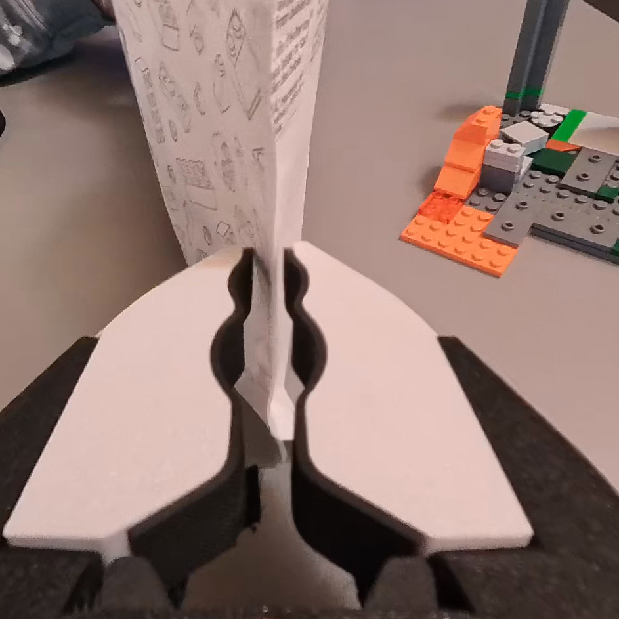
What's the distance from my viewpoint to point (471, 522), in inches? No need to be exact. 3 in
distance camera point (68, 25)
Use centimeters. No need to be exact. 37 cm
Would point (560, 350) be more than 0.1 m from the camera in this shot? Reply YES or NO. YES
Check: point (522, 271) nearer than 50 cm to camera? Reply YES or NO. YES
